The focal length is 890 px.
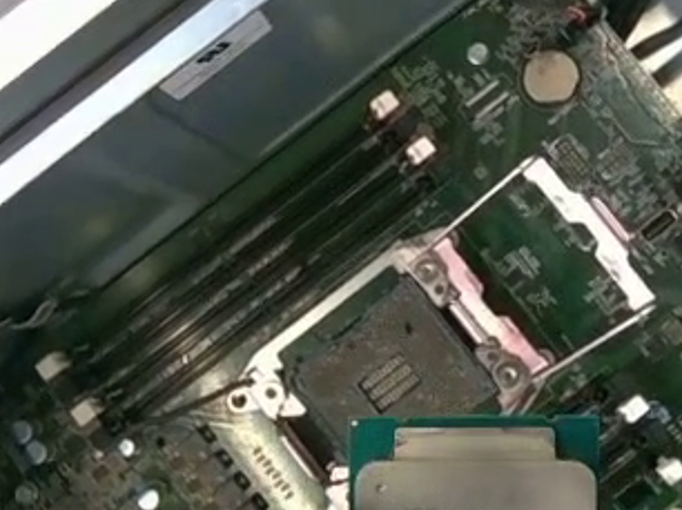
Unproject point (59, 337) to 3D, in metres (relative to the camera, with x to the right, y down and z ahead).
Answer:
(-0.101, 0.029, 0.331)

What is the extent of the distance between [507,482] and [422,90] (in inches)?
7.61

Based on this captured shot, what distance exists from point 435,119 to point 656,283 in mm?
100

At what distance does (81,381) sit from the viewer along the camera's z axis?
0.320m

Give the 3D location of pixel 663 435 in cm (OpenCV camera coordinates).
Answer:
(11.1, 6.2, 29.9)

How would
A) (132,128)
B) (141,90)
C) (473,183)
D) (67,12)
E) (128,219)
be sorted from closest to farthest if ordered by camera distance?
(141,90) < (132,128) < (128,219) < (473,183) < (67,12)

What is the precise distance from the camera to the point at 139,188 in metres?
0.272

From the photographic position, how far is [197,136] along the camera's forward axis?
261mm

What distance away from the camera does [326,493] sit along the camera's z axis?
1.043ft

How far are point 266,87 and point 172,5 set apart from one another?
0.272 ft

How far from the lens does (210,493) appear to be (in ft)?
1.064

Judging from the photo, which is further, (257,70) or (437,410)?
(437,410)

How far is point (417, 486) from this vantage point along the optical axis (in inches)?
6.23

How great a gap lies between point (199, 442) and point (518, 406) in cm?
11.3

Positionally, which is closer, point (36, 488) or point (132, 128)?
point (132, 128)

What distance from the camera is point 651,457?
300 millimetres

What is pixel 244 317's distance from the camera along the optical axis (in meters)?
0.325

